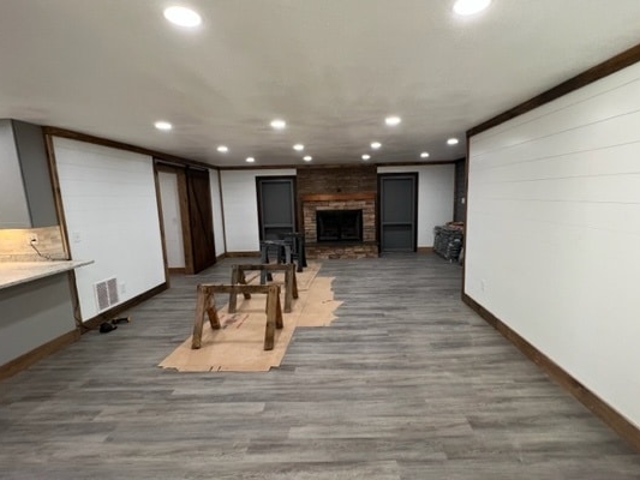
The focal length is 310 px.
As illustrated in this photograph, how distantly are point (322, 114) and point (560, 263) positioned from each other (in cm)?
239

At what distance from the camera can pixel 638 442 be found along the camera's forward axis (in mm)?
1641

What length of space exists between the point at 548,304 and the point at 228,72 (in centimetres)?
293

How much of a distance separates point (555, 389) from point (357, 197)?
5.73 metres

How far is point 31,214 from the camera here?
3169mm

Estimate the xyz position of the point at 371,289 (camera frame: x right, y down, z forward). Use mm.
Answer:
(834, 780, 4756)

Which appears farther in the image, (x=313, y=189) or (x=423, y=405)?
(x=313, y=189)

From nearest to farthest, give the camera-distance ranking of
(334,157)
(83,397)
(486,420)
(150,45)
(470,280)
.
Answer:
(150,45), (486,420), (83,397), (470,280), (334,157)

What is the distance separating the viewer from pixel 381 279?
5.32 meters

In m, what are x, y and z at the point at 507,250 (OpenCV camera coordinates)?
(1.93, 0.10, 3.01)

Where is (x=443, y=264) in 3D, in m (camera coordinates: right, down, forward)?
(2.58, 0.51, 6.16)

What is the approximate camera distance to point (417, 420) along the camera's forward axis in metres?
1.98

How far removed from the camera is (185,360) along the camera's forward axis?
2.92 metres

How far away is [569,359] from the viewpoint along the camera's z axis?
2166mm

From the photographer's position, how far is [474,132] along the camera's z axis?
3.66 meters

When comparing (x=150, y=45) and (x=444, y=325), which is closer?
(x=150, y=45)

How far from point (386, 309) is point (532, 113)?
2.63 meters

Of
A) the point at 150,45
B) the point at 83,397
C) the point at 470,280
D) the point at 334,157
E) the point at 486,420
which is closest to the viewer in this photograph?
the point at 150,45

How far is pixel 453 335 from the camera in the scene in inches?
124

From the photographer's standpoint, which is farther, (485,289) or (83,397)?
(485,289)

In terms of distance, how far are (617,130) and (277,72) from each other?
209 cm

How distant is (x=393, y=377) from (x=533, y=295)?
1430mm

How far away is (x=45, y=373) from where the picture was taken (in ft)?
9.38
